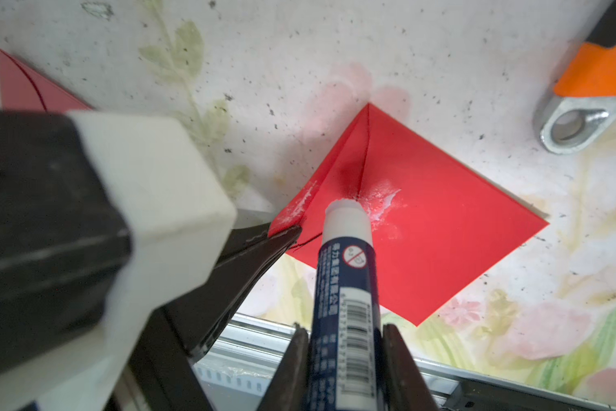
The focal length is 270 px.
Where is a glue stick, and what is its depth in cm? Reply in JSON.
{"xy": [343, 403], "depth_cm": 6.8}
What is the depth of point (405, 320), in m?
0.20
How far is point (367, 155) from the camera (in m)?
0.14
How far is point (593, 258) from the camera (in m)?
0.15
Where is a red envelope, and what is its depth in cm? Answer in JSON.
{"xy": [449, 224], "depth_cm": 15.4}
